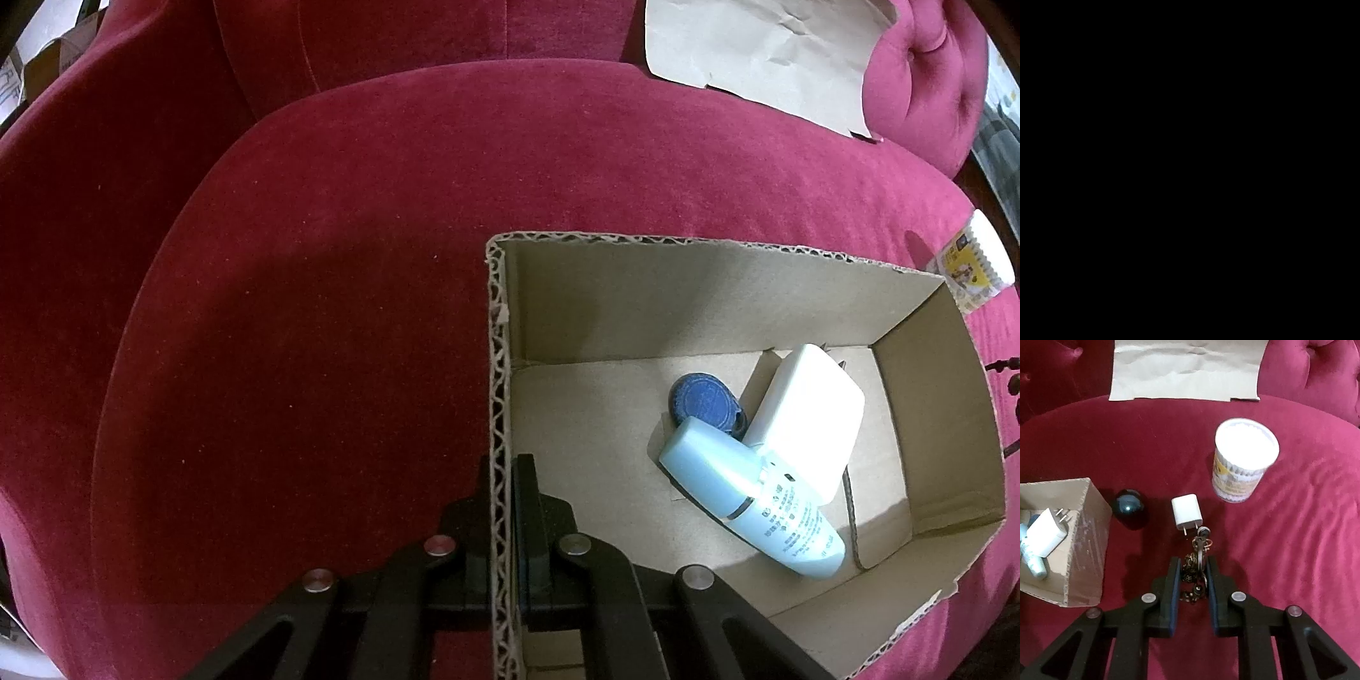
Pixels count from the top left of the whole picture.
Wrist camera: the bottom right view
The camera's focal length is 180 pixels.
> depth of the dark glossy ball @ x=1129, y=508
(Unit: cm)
17.9
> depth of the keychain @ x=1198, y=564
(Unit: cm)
11.3
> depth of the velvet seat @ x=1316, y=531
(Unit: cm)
20.5
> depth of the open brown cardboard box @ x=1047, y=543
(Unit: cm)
17.3
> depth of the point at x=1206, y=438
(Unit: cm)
26.3
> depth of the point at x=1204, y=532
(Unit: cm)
13.5
